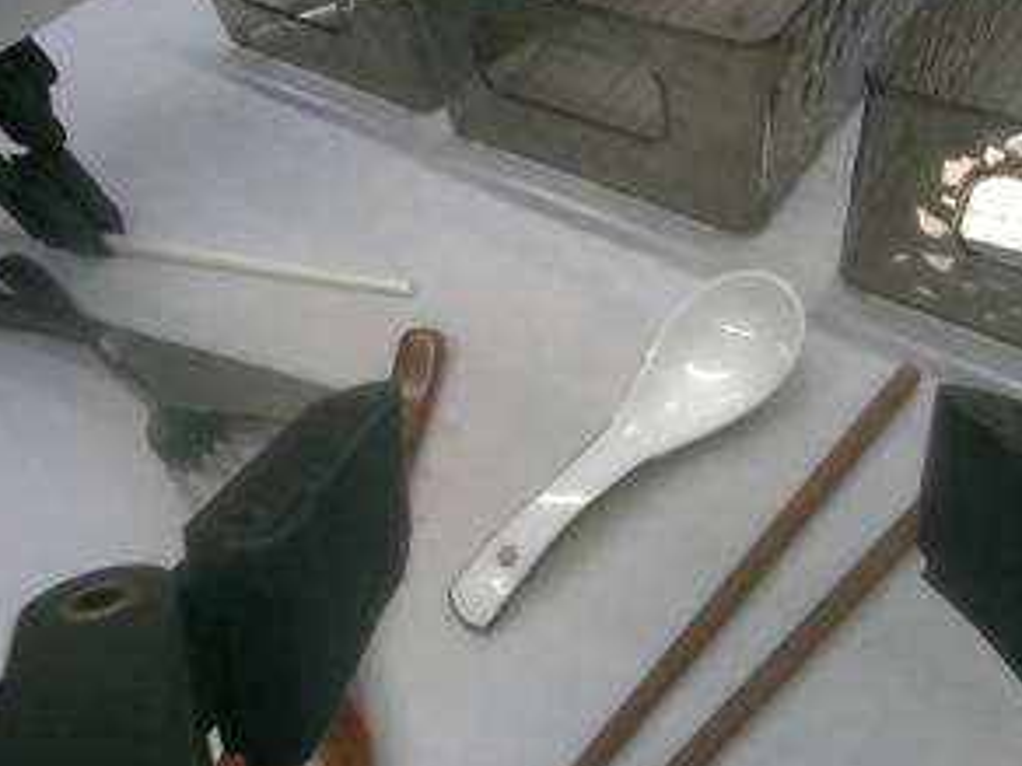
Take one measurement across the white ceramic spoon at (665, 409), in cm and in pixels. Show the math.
True span ≈ 14.0 cm
Endpoints: (459, 616), (788, 287)
Span in pixels = √((788 - 459)² + (616 - 287)²) = 465 px
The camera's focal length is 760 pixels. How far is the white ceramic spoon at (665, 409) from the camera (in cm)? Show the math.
Depth = focal length · true span / span in pixels = 760 · 14.0 / 465 = 22.9 cm
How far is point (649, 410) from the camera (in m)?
0.238
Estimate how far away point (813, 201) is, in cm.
28.7
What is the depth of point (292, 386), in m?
0.241
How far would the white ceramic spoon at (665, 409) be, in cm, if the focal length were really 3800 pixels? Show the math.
Depth = focal length · true span / span in pixels = 3800 · 14.0 / 465 = 114.4 cm
